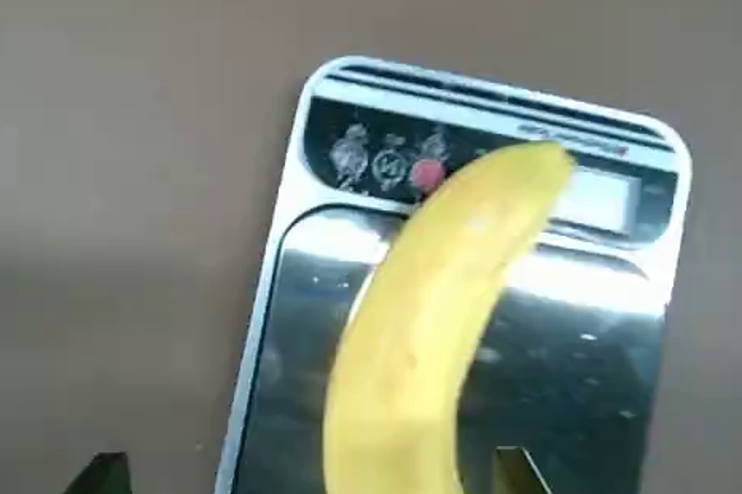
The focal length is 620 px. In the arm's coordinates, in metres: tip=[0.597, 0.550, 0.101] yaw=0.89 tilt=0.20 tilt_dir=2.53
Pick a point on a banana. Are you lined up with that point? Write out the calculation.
Banana: pixel (419, 362)
Going straight down, the gripper lands at: (325, 423)
Gap right in the image ≈ 0.030 m
Gap up in the image ≈ 0.019 m
Image right, in the arm's axes = (cos(yaw), sin(yaw)) = (cos(0.89), sin(0.89)) = (0.629, 0.777)
Image up, in the arm's axes = (-sin(yaw), cos(yaw)) = (-0.777, 0.629)
Move = gap right * image right + gap up * image up = 0.030 * (0.629, 0.777) + 0.019 * (-0.777, 0.629) = (0.004, 0.035) m
New position = tip + move = (0.597, 0.550) + (0.004, 0.035) = (0.601, 0.585) m
Distance to move = sqrt(0.004^2 + 0.035^2) = 0.035 m
Lined up (within 0.02 m)? 0.035 >= 0.02, so no
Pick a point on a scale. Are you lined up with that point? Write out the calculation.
Scale: pixel (316, 333)
Going straight down, the gripper lands at: (325, 423)
Gap right in the image ≈ -0.004 m
Gap up in the image ≈ 0.026 m
Image right, in the arm's axes = (cos(yaw), sin(yaw)) = (cos(0.89), sin(0.89)) = (0.629, 0.777)
Image up, in the arm's axes = (-sin(yaw), cos(yaw)) = (-0.777, 0.629)
Move = gap right * image right + gap up * image up = -0.004 * (0.629, 0.777) + 0.026 * (-0.777, 0.629) = (-0.023, 0.013) m
New position = tip + move = (0.597, 0.550) + (-0.023, 0.013) = (0.574, 0.563) m
Distance to move = sqrt((-0.023)^2 + 0.013^2) = 0.026 m
Lined up (within 0.02 m)? 0.026 >= 0.02, so no
